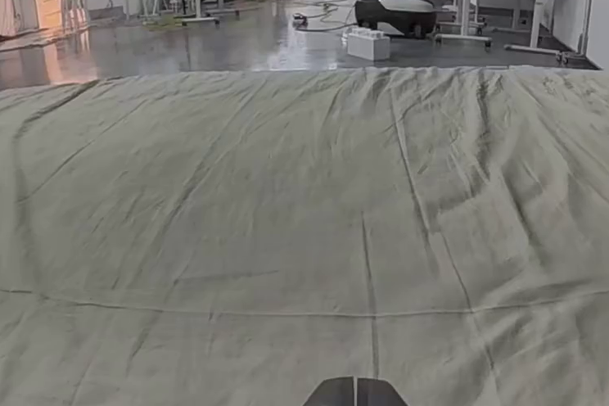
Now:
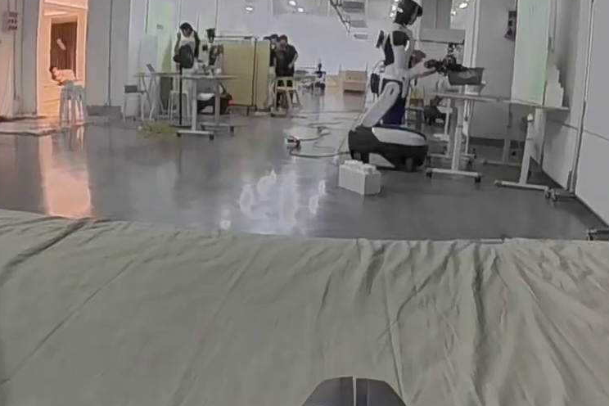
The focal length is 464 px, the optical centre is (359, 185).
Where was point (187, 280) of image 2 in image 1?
[199, 106]
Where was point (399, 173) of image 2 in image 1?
[409, 40]
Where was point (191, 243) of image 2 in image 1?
[202, 82]
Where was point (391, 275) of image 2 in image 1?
[397, 89]
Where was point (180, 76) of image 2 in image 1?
out of view
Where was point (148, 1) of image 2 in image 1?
out of view
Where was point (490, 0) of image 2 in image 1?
out of view
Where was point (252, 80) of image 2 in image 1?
out of view
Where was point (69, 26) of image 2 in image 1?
out of view
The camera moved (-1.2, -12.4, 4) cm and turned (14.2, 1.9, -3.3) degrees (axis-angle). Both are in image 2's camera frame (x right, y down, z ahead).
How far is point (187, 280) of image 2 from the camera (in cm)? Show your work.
Same point in image 1: (199, 106)
Lens distortion: too large to triangulate
Depth ≈ 75.8 cm
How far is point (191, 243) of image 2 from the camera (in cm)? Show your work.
Same point in image 1: (202, 82)
Lens distortion: too large to triangulate
Depth ≈ 92.3 cm
